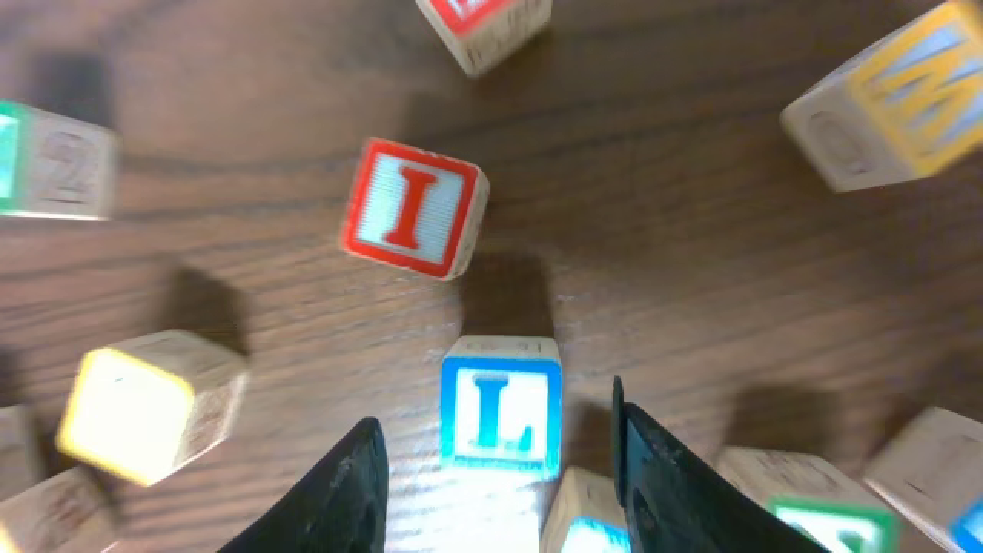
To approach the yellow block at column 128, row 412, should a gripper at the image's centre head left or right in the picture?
left
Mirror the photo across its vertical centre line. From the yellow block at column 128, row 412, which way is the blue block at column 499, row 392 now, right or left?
left
